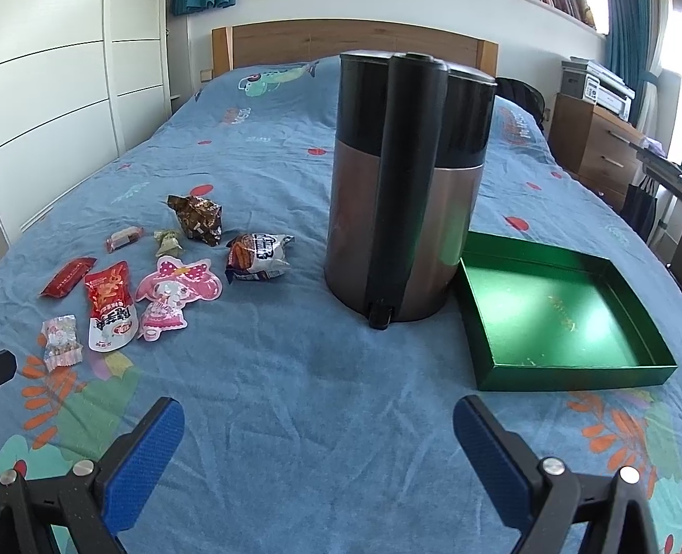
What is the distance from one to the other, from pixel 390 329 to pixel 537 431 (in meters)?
0.161

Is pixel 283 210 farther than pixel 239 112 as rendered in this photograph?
No

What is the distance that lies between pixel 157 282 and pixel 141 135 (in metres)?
1.492

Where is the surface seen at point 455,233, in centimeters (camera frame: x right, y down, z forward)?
(10.1, -3.9, 26.7)

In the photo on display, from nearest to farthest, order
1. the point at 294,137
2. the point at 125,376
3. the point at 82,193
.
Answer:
the point at 125,376
the point at 82,193
the point at 294,137

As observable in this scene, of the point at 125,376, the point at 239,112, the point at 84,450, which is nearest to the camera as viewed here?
the point at 84,450

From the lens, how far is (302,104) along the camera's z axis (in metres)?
1.067

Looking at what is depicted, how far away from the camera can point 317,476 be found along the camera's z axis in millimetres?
177

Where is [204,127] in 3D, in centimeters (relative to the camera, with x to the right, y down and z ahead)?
(-48.3, -56.1, 100.0)

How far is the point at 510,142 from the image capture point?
966mm

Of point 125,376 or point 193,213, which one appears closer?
point 125,376

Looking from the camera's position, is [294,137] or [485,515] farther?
[294,137]

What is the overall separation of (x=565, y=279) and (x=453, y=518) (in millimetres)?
362

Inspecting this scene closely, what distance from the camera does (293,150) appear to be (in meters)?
0.678

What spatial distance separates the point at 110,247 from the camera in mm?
366

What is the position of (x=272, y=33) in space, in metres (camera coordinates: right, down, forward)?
(-0.341, -1.349, 1.340)

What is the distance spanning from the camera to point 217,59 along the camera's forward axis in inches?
55.45

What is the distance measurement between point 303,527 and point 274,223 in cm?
35.6

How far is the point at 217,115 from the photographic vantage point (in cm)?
109.5

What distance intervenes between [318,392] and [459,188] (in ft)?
0.632

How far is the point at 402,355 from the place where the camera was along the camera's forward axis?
260mm

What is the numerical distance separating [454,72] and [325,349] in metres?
0.234

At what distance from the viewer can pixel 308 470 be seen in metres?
0.180
